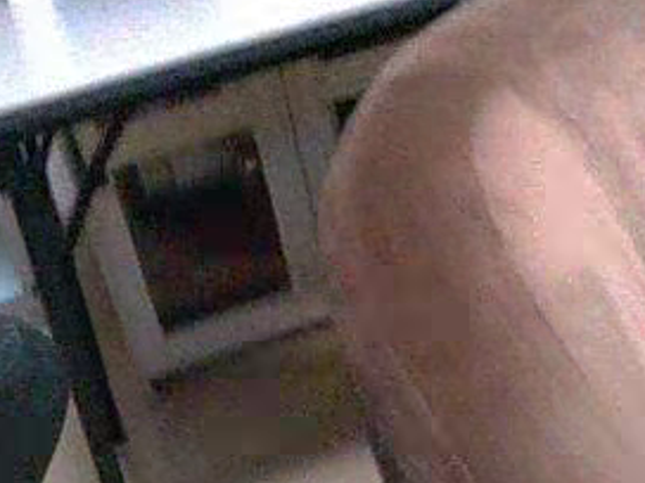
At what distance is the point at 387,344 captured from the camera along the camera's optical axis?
18.79 inches

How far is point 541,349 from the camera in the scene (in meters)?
0.45

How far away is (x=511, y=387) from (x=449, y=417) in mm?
31

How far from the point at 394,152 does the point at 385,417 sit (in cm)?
17.4

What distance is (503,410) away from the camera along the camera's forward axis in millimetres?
435

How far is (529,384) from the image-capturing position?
0.44 m

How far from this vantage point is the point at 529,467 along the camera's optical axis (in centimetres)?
41.8

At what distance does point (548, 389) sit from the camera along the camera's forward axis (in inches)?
17.32

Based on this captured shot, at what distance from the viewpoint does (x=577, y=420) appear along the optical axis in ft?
1.41

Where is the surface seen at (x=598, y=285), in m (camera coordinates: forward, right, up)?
(0.520, 0.147, -0.024)

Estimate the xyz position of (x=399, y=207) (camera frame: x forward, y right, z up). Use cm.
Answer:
(53.5, 4.2, 1.8)

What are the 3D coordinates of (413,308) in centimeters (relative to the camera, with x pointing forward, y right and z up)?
(48.2, 4.5, -3.4)

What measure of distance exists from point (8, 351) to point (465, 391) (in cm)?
37.9

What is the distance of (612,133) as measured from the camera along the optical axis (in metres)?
0.64

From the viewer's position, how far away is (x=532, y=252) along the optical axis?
50.0 centimetres
